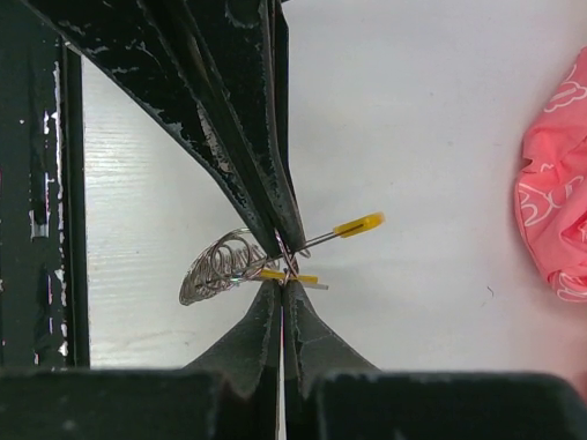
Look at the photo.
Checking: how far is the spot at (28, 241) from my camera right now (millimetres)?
296

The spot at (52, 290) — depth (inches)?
11.6

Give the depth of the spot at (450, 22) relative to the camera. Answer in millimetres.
382

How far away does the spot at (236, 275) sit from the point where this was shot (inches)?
6.2

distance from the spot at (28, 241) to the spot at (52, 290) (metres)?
0.036

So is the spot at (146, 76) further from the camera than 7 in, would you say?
no

